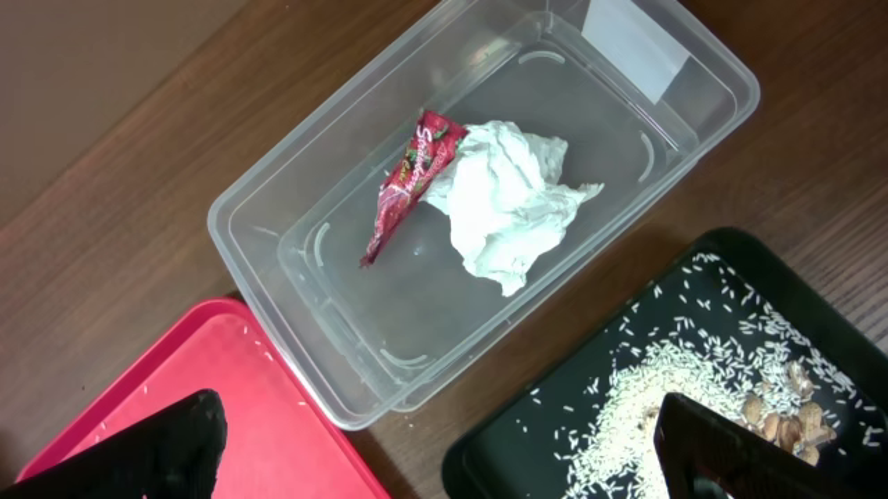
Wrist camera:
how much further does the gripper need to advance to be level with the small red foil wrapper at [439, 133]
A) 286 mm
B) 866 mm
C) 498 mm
A

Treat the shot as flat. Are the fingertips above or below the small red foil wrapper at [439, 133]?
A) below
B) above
A

